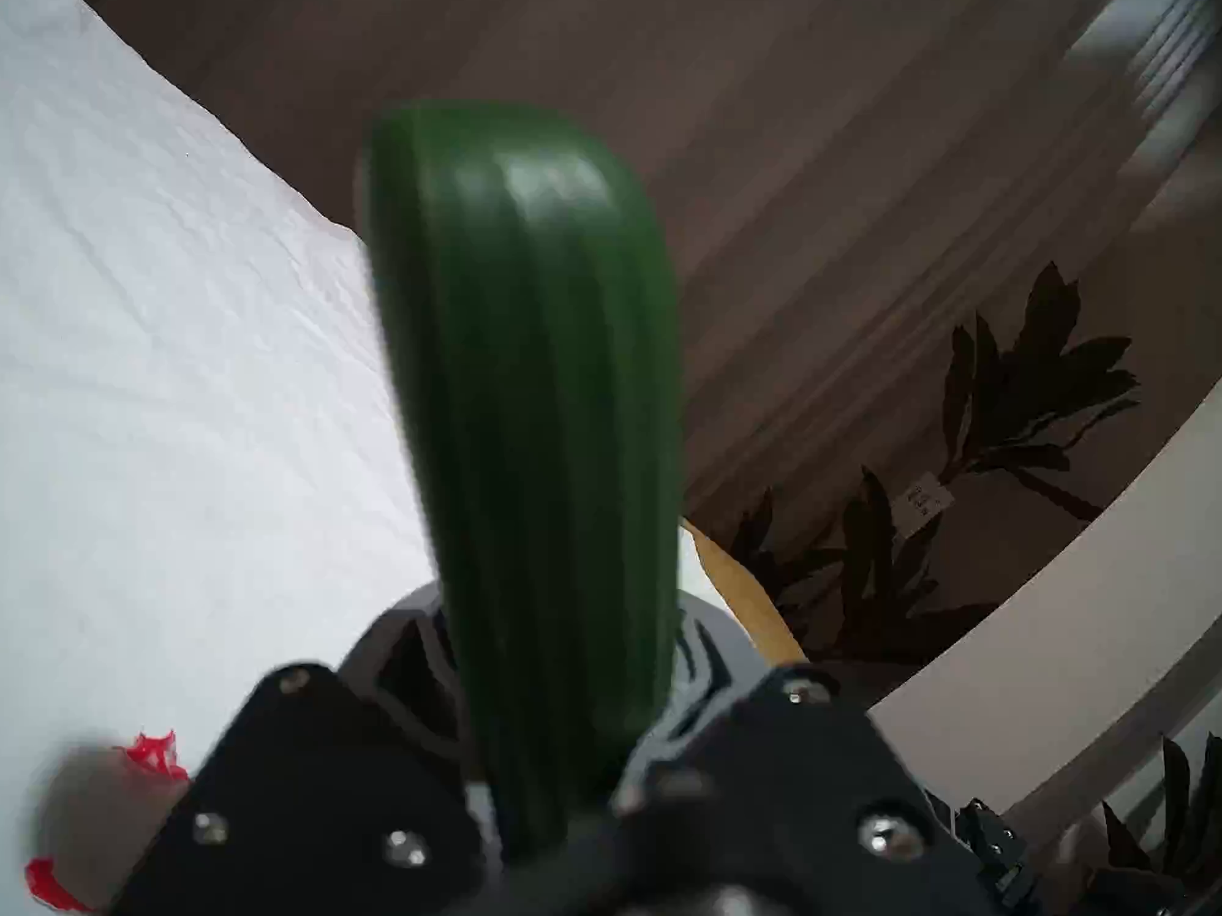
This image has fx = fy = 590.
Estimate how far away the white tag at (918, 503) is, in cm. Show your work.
Physical size ≈ 12.2 cm
Endpoints: (894, 523), (942, 485)
Apparent size = √((942 - 894)² + (523 - 485)²) = 61 px
Distance from the camera = focal length · physical size / apparent size = 590 · 12.2 / 61 = 118.0 cm
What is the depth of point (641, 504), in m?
0.065
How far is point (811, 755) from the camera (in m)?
0.066
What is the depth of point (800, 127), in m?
1.020
